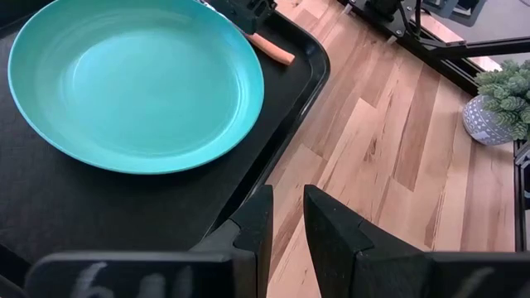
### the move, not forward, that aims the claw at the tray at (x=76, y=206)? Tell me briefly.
Shift it 18.8cm left and 7.7cm down.

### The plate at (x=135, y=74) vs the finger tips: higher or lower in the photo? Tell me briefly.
In the photo, the plate at (x=135, y=74) appears higher than the finger tips.

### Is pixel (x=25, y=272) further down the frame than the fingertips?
Yes.

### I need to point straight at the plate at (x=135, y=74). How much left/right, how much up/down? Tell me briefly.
Move 16.8cm left and 3.3cm up to align with the plate.

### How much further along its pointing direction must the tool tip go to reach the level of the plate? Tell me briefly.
Approximately 23.3cm.

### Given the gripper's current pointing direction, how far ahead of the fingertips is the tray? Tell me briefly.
Close to 11.8cm.

